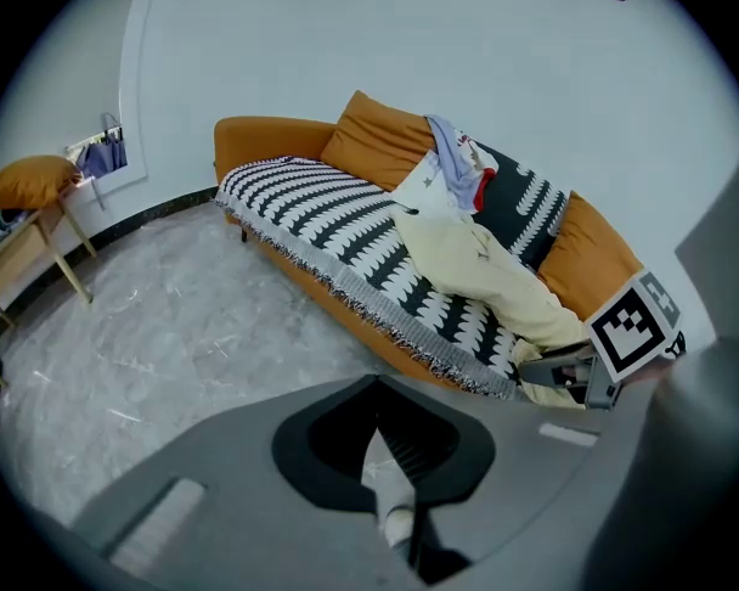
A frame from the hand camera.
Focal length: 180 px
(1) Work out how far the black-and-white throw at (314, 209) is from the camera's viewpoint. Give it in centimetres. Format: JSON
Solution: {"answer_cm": 35.6}
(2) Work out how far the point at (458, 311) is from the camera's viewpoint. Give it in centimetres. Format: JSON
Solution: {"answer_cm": 26.5}
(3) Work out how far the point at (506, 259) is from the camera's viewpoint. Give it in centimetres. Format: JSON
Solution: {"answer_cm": 39.2}
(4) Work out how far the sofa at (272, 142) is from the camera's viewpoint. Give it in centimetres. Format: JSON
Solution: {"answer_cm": 49.6}
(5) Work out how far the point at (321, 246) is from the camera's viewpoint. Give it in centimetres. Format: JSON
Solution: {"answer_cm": 31.0}
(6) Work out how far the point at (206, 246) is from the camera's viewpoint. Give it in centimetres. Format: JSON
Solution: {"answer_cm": 68.5}
